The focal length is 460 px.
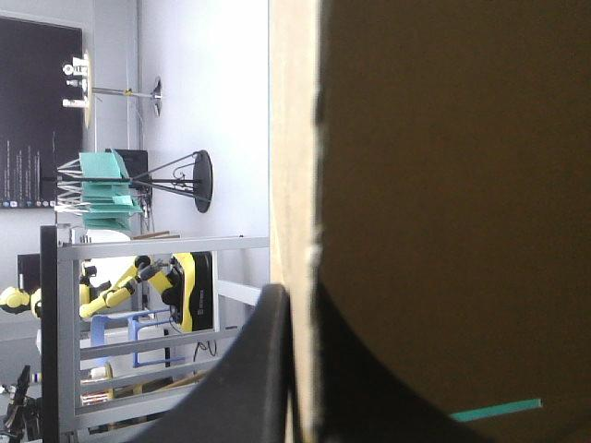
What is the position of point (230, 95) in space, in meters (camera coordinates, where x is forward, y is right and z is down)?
(2.612, -0.353, -0.592)

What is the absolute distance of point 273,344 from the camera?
3.39 inches

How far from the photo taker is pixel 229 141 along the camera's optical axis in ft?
8.58

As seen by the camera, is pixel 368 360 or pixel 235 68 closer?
pixel 368 360

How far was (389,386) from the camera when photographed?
72 millimetres

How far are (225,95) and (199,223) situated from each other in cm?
86.7

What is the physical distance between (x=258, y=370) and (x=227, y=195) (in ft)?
8.47

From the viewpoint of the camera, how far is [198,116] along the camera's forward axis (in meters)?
3.05

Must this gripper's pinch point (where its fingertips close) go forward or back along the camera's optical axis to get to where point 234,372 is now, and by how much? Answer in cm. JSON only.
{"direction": "back", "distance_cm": 4.3}

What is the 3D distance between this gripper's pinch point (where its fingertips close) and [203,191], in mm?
2862

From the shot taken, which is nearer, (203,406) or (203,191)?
(203,406)

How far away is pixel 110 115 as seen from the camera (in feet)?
13.82

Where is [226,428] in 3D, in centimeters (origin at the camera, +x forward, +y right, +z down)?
(6.0, -0.9, 3.0)

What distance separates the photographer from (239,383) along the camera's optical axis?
0.241ft

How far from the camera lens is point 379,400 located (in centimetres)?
6.8

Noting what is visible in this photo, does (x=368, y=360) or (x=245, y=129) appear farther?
(x=245, y=129)

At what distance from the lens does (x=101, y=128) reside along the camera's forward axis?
417.1cm

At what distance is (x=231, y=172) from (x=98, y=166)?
0.84 metres

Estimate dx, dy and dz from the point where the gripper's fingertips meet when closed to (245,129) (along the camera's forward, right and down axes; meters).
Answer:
(2.326, -0.254, -0.403)

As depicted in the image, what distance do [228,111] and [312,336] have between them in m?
2.63

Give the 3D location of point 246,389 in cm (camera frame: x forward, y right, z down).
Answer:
(7.1, -0.7, 3.0)

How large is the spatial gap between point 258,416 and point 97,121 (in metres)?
4.52

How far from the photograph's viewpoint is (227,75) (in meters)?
2.65

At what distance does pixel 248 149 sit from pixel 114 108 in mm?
2373
